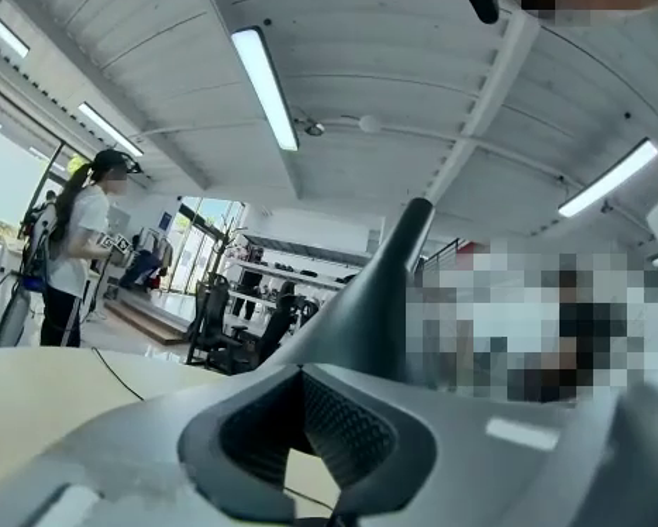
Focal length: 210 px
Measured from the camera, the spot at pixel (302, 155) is 2.07 m away.
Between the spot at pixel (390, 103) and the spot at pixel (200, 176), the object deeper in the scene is the spot at pixel (200, 176).
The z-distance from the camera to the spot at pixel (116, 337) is 1.51 m.
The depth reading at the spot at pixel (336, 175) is 2.32 m.
